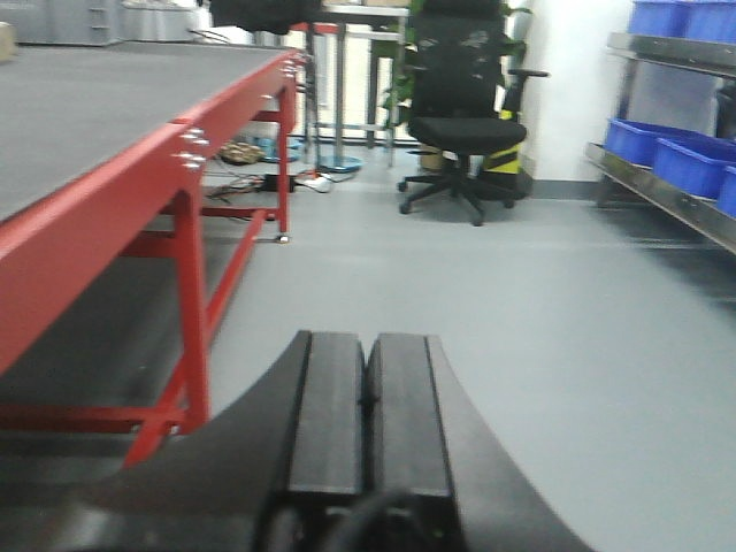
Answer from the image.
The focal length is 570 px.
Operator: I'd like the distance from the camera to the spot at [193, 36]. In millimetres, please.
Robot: It's 2724 millimetres away.
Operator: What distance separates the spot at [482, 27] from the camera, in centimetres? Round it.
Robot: It's about 304 centimetres away.
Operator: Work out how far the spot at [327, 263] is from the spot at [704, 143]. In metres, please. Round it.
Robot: Just about 1.70 metres.
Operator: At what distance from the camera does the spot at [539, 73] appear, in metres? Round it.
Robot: 2.79 metres, roughly.
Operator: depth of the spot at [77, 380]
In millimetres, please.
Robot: The spot at [77, 380] sits about 1538 millimetres away.
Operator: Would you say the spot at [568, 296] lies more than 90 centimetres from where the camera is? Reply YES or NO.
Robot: YES
